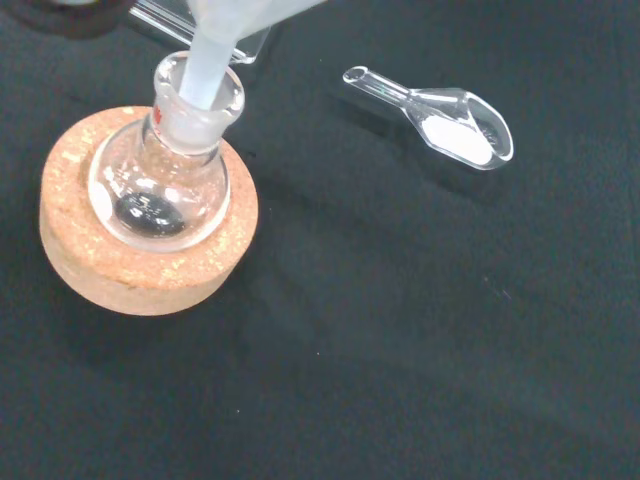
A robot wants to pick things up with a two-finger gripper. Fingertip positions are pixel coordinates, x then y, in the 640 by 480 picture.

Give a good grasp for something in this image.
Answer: [[426, 154], [436, 86]]

